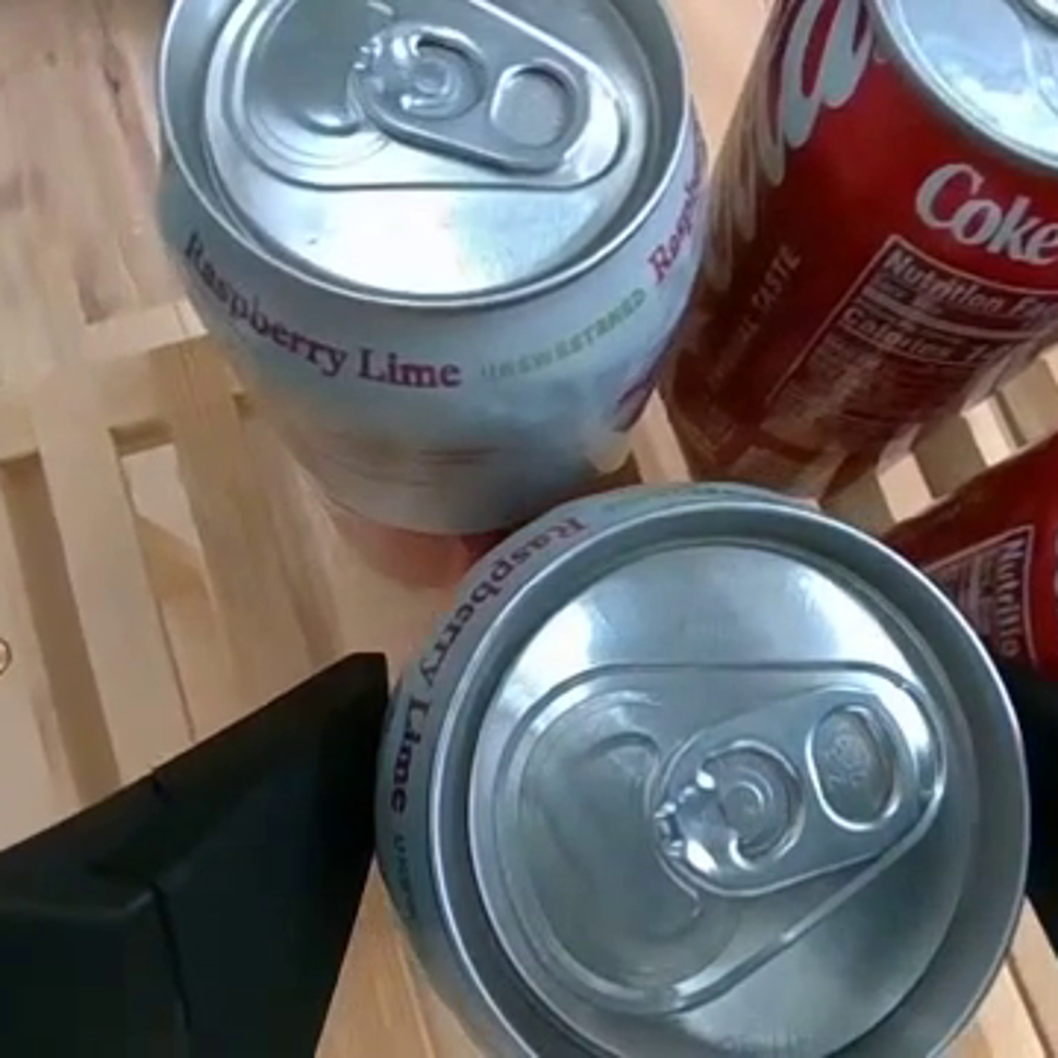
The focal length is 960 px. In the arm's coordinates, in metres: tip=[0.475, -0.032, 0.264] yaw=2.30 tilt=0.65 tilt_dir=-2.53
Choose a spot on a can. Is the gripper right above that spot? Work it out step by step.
Can: at (703, 771)
Where the gripper would land: (708, 688)
Error right in the picture ≈ -0.005 m
Error up in the picture ≈ -0.010 m
Picture right, in the arm's axes = (cos(yaw), sin(yaw)) = (cos(2.30), sin(2.30)) = (-0.666, 0.746)
Picture up, in the arm's axes = (-sin(yaw), cos(yaw)) = (-0.746, -0.666)
Move = error right × picture right + error up × picture up = -0.005 × (-0.666, 0.746) + (-0.010) × (-0.746, -0.666) = (0.011, 0.003) m
New position = tip + move = (0.475, -0.032) + (0.011, 0.003) = (0.486, -0.029) m
Length of the move = √(0.011² + 0.003²) = 0.011 m
Lined up (within 0.02 m)? 0.011 < 0.02, so yes
